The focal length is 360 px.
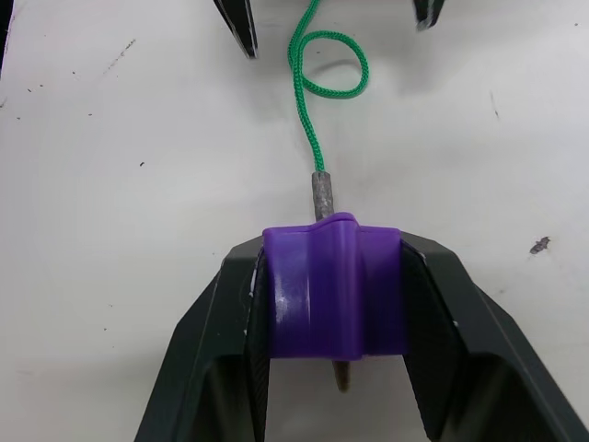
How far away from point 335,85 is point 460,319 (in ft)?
0.299

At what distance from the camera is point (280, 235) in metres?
0.086

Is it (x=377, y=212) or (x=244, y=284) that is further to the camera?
(x=377, y=212)

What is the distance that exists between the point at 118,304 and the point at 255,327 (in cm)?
5.9

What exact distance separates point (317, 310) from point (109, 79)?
0.124m

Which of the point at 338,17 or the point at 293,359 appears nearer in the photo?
the point at 293,359

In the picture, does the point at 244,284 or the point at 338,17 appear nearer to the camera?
the point at 244,284

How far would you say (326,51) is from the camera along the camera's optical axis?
0.130 metres

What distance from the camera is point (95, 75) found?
5.56 inches

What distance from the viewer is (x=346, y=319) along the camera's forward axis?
75mm

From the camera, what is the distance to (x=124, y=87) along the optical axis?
0.452 ft

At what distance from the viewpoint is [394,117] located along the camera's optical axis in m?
0.121

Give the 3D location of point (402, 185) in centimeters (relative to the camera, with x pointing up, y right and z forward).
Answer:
(1.0, 3.4, 11.2)

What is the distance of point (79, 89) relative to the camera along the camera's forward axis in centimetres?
13.9

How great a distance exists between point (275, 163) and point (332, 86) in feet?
0.114

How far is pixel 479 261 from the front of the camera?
10.5cm

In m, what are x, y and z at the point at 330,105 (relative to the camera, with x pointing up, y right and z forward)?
(0.038, 0.012, 0.122)
